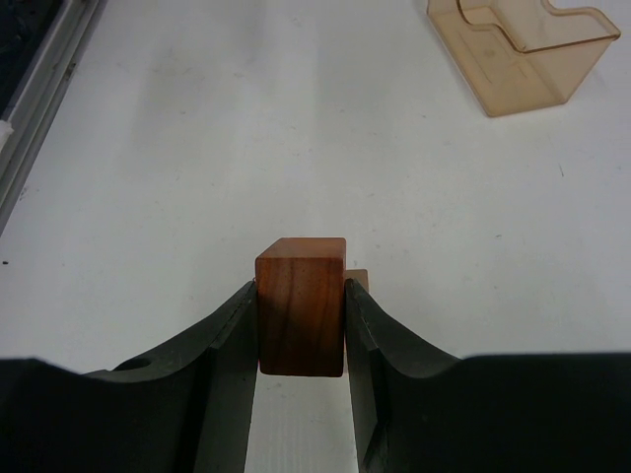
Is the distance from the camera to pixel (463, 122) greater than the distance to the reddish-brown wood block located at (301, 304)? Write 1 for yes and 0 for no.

1

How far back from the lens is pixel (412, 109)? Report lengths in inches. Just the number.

13.1

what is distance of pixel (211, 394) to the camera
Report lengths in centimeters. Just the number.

7.7

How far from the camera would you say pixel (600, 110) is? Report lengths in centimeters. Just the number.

32.4

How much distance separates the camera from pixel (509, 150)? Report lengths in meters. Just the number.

0.308

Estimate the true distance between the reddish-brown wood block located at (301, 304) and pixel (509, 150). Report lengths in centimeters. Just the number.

25.5

